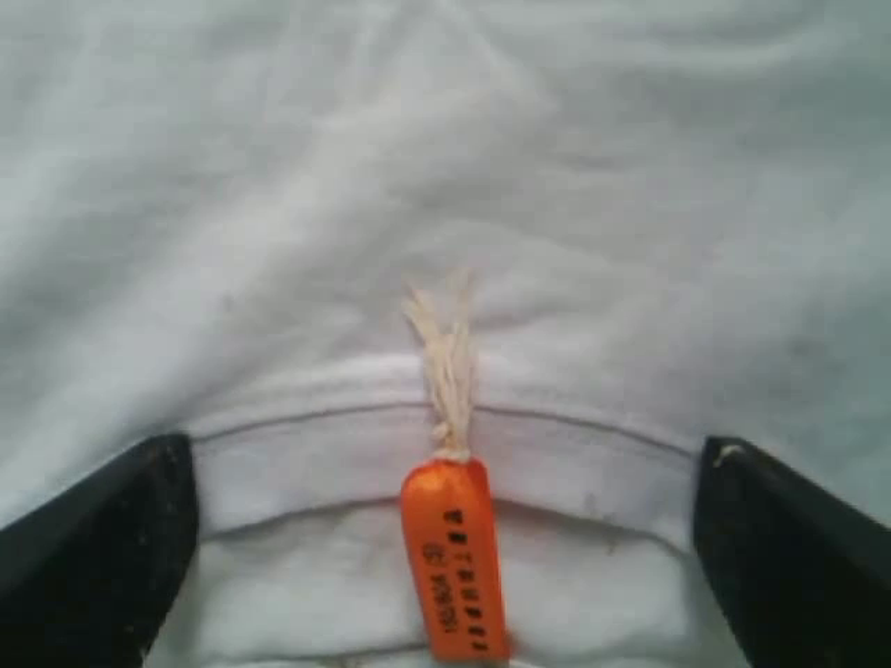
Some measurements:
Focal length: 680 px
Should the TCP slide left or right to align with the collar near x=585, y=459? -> right
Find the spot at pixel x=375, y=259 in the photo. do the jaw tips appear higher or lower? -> lower
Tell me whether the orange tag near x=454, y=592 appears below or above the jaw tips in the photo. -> below
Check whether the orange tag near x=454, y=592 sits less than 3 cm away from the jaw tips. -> yes
